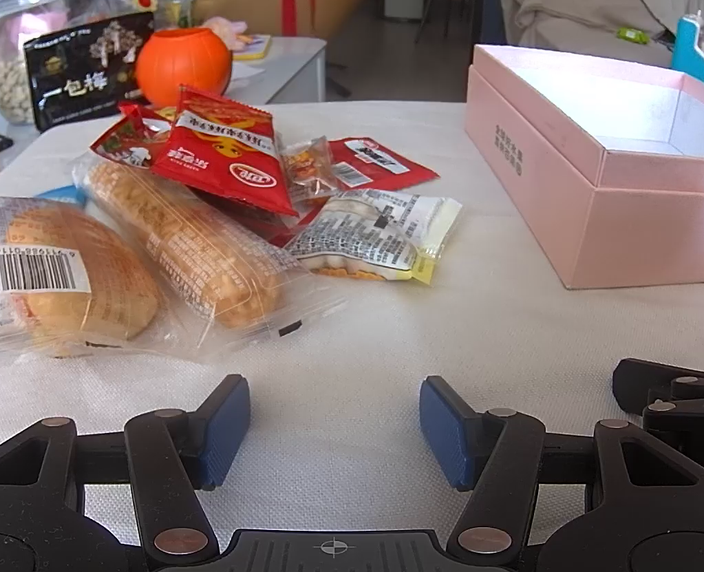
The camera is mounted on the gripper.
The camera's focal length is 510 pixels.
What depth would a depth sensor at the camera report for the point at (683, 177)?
About 18.5 centimeters
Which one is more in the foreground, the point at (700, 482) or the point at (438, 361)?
The point at (700, 482)
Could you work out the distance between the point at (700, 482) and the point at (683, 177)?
About 16.7 centimeters
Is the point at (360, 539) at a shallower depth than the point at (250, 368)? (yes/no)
Yes
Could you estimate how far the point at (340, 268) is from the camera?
About 21.8 centimeters
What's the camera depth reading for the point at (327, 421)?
About 15.9 centimeters
